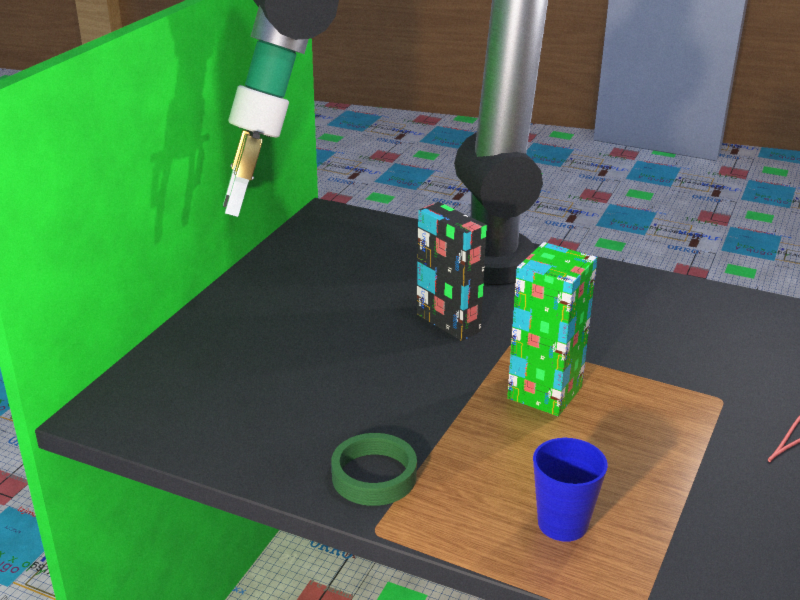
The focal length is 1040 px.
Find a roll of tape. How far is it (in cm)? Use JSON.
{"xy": [374, 490], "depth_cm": 110.1}
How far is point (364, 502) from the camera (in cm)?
111.1
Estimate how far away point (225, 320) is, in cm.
142.8
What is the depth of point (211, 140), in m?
1.431
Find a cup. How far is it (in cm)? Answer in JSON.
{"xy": [566, 500], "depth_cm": 102.8}
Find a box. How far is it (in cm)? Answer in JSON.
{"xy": [450, 270], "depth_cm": 135.1}
